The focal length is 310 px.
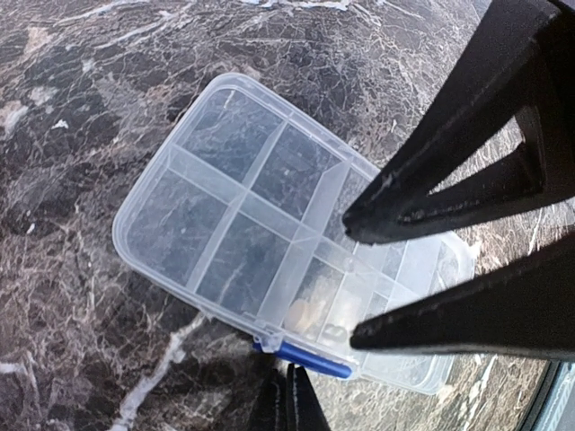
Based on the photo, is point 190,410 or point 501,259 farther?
point 501,259

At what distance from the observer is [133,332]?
0.268ft

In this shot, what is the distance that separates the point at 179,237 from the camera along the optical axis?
9.2 centimetres

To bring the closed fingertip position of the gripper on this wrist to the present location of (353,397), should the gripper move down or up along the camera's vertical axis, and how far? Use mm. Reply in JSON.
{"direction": "down", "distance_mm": 18}

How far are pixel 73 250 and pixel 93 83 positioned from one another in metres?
0.058

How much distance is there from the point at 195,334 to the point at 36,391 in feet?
0.192

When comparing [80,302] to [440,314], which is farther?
[80,302]

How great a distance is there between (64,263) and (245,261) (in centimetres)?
5.8

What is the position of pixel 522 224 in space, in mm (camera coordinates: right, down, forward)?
(185, 6, 185)

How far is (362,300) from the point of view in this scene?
0.114 m

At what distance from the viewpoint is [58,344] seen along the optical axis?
0.234 ft

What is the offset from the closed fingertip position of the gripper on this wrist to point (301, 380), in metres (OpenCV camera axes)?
(0.004, -0.007, -0.012)

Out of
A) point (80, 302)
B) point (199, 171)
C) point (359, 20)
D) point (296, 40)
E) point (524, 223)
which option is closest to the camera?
point (80, 302)

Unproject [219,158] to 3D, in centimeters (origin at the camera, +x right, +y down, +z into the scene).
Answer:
(-2.0, -2.0, 10.2)

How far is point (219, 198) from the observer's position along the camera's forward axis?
0.326ft

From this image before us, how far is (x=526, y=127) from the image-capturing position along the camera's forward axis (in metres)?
0.061

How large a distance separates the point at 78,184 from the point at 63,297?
0.035m

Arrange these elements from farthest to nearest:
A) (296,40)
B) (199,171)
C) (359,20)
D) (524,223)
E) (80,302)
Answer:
(524,223)
(359,20)
(296,40)
(199,171)
(80,302)

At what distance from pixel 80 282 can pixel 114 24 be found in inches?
3.84

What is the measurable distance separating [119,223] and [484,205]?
0.111 meters

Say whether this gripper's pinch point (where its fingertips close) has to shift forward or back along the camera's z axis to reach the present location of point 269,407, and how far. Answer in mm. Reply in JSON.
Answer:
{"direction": "back", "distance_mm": 24}

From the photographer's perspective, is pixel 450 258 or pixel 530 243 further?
pixel 530 243

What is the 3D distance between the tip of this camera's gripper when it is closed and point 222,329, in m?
0.028

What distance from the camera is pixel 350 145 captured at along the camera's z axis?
0.126 meters

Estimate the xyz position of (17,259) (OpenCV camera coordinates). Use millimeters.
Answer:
(-81, 13, 70)

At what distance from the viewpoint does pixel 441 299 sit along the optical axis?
0.158ft

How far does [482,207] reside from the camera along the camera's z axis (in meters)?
0.079
